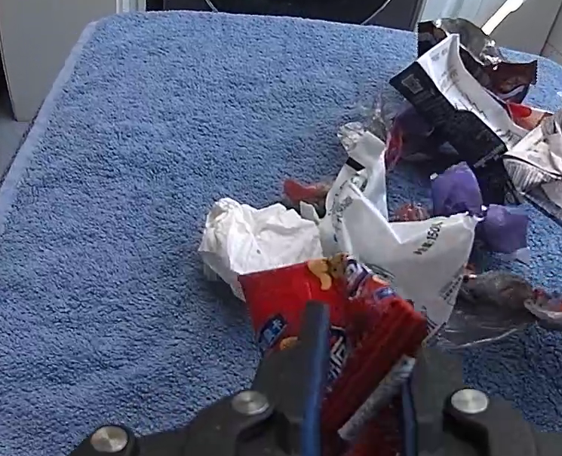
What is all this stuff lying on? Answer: It is lying on a blue, towel-like cloth.
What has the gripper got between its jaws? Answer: It has a crumpled, mostly red wrapper between its jaws.
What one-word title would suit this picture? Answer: Litter
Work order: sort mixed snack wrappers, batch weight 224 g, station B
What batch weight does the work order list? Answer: 224 g
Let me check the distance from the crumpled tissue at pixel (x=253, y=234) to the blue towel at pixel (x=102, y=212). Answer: roughly 4.2 inches
